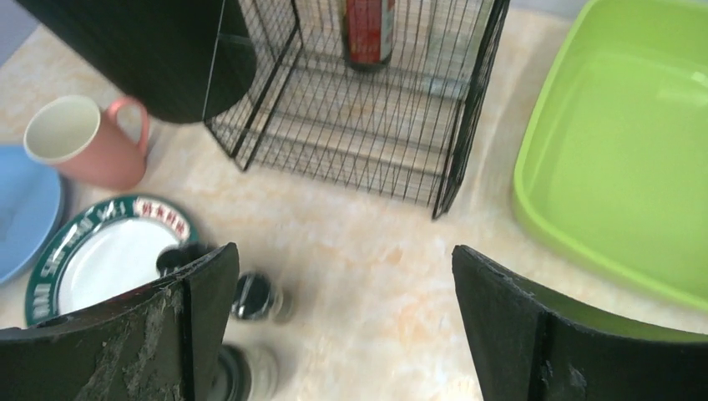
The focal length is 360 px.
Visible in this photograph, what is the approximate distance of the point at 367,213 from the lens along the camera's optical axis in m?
0.431

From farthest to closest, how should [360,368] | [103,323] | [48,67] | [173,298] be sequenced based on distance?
1. [48,67]
2. [360,368]
3. [173,298]
4. [103,323]

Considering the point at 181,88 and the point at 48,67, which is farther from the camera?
the point at 48,67

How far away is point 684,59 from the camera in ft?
1.523

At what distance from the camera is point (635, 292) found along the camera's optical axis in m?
0.379

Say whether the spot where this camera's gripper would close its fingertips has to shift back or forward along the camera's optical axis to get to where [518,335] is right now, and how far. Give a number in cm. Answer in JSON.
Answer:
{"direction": "back", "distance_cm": 5.9}

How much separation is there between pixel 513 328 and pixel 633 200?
430mm

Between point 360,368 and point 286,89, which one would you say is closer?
point 360,368

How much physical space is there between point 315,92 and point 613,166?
0.390 metres

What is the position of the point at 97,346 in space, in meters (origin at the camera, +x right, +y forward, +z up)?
(-0.047, 0.065, -0.026)

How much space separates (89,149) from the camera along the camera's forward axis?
1.229 ft

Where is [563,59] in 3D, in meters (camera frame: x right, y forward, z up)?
(0.239, 0.407, 0.163)

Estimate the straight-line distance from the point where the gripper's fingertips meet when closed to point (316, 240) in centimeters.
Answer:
27.7

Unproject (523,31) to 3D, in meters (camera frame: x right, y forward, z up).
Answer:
(0.247, 0.524, 0.251)

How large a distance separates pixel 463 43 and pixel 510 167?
7.96 inches

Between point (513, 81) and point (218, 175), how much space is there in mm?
415

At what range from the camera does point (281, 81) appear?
20.21 inches

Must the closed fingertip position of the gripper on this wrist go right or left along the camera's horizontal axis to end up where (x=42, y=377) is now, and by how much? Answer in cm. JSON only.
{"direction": "left", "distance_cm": 4.3}

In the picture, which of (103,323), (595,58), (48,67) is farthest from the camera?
(48,67)

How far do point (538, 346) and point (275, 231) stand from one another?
0.374m

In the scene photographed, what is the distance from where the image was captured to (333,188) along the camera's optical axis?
0.447 m

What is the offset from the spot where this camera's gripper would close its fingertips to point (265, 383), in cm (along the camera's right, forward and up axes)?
(-7.7, 18.0, -14.5)

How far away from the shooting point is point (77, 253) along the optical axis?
424 millimetres

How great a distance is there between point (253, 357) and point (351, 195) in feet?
0.694

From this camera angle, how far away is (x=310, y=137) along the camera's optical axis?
476 mm

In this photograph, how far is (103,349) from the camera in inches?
2.62

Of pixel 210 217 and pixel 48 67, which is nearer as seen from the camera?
pixel 210 217
